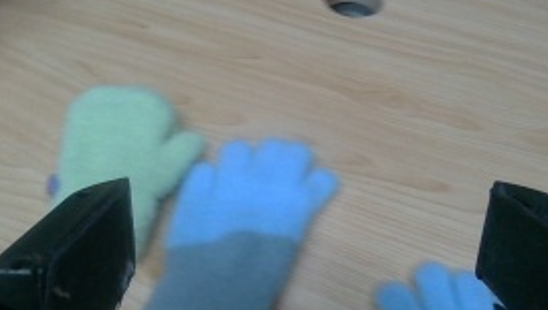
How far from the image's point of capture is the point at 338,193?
25.9cm

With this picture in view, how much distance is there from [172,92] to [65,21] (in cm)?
13.0

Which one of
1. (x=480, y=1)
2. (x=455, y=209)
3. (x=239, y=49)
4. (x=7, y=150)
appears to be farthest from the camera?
(x=480, y=1)

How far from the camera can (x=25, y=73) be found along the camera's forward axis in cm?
32.1

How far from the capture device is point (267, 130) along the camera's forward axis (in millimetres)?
290

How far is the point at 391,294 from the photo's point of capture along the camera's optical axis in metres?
0.21

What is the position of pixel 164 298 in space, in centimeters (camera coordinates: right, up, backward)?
(-5.1, -6.7, -20.0)

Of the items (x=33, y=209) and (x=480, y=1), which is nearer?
(x=33, y=209)

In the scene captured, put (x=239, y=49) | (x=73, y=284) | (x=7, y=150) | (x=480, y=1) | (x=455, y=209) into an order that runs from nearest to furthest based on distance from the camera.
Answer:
1. (x=73, y=284)
2. (x=455, y=209)
3. (x=7, y=150)
4. (x=239, y=49)
5. (x=480, y=1)

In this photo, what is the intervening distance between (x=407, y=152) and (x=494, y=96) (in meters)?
0.09

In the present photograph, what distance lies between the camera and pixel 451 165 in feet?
0.90

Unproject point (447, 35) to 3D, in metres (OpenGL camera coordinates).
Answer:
(0.138, 0.094, -0.358)

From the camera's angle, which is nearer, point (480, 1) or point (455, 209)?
point (455, 209)

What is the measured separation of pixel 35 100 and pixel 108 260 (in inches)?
10.59

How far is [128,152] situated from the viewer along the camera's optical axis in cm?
25.1

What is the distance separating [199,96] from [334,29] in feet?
0.42

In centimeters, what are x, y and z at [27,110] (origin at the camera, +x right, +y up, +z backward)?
(-16.9, 3.0, -29.8)

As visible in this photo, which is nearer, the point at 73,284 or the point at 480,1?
the point at 73,284

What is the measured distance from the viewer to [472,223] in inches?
9.77

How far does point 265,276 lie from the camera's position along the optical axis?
0.21 meters

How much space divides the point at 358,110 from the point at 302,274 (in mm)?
127

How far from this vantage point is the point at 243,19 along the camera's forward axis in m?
0.37

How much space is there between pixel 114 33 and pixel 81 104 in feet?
0.34
